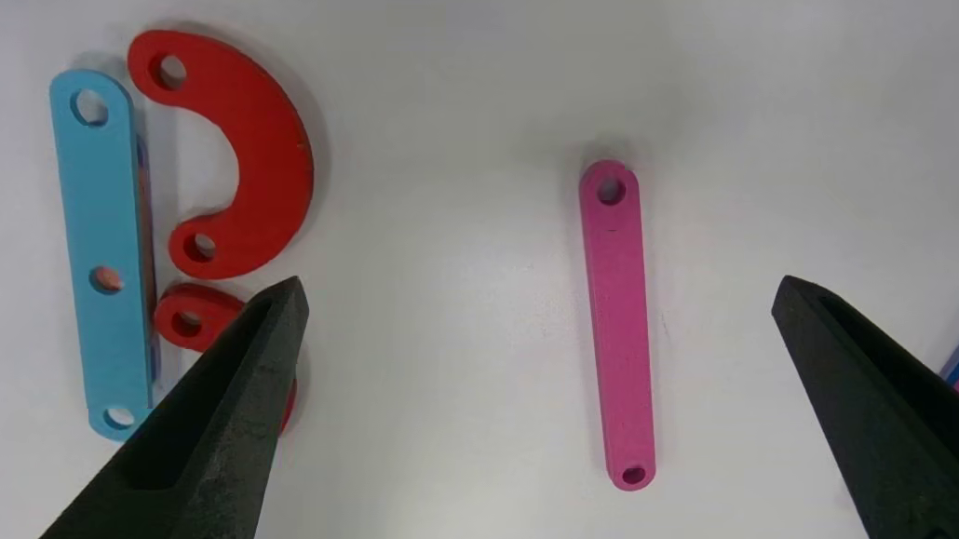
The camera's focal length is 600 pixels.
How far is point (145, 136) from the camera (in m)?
0.178
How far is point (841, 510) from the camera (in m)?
0.259
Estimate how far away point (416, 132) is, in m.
0.184
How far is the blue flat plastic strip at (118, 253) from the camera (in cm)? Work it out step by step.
Physical size ≈ 2.3 cm
Edges: (69, 259), (145, 250)
Apparent size = √((145 - 69)² + (259 - 250)²) = 77 px
Distance = focal length × physical size / apparent size = 600 × 2.3 / 77 = 17.9 cm
